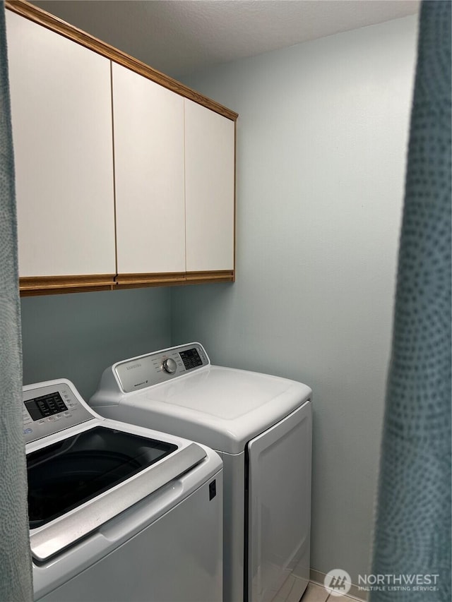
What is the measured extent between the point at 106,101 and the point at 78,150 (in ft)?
0.75

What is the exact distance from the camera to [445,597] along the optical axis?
0.29 metres

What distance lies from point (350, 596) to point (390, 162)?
6.71ft

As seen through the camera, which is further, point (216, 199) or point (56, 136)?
point (216, 199)

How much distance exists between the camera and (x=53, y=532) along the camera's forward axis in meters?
0.96

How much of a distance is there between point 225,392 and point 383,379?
2.36 ft

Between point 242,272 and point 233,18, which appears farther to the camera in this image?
point 242,272

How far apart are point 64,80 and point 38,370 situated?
3.64 feet

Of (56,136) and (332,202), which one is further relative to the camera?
(332,202)

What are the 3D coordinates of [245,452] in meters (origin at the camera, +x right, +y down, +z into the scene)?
(0.07, 0.54, 1.50)

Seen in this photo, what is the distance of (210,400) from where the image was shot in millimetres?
1739

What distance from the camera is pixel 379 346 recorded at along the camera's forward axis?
75.5 inches

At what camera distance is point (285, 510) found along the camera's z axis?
1.80m

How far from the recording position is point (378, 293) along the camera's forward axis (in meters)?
1.91

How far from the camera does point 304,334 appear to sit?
6.91 ft

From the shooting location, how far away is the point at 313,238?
6.72ft

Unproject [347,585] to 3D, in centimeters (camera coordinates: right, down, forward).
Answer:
(59, 139, 206)

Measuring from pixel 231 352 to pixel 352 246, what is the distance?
0.87m

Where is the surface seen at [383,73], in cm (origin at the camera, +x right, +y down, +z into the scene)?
(67, -97, 181)

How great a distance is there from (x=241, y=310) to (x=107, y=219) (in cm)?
99

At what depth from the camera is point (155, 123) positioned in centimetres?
168

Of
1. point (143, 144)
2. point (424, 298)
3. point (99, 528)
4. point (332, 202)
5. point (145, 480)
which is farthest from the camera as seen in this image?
point (332, 202)

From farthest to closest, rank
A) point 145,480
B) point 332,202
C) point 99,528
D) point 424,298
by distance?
1. point 332,202
2. point 145,480
3. point 99,528
4. point 424,298
